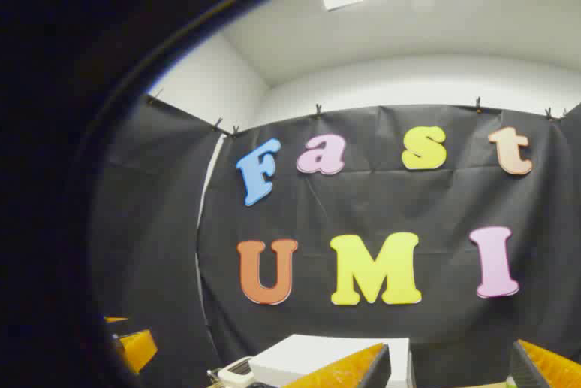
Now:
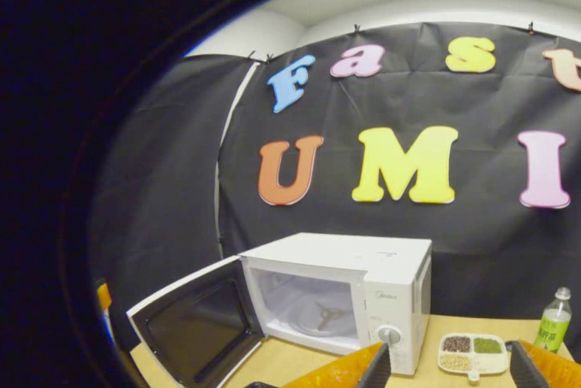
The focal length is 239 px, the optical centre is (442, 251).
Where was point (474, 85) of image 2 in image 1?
[428, 184]
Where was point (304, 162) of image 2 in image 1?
[282, 265]
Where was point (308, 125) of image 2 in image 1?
[281, 225]
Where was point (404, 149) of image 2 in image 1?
[373, 256]
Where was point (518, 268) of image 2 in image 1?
[482, 346]
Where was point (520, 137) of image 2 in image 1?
[472, 235]
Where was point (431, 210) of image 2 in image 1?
[403, 310]
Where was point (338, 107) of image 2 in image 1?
[307, 208]
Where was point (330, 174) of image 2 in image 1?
[308, 279]
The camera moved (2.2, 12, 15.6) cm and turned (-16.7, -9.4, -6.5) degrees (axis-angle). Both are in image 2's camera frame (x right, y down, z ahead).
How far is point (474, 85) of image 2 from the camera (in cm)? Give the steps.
Same point in image 1: (428, 184)
Lens distortion: too large to triangulate
Estimated depth ≈ 65.3 cm
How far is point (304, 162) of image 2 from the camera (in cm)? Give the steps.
Same point in image 1: (282, 265)
Lens distortion: too large to triangulate
Estimated depth ≈ 72.6 cm
